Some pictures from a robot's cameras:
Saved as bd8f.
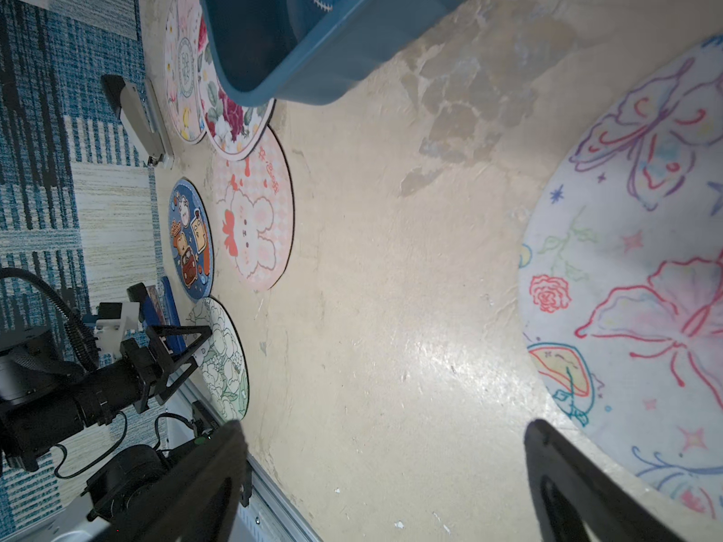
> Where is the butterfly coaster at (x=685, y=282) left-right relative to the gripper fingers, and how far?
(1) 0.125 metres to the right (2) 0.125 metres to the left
(1)
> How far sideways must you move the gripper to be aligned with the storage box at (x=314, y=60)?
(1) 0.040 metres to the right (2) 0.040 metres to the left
(2)
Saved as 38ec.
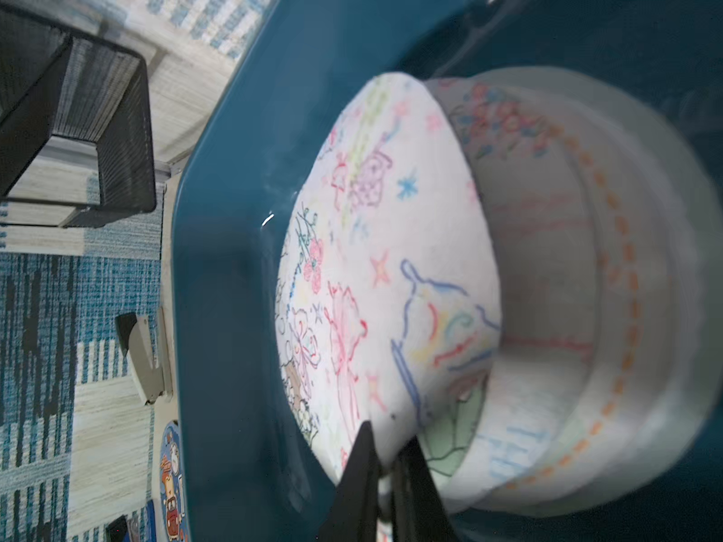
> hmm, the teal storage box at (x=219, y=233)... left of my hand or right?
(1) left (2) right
(1)
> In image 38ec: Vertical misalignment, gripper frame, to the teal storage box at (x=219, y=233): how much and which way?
0.005 metres up
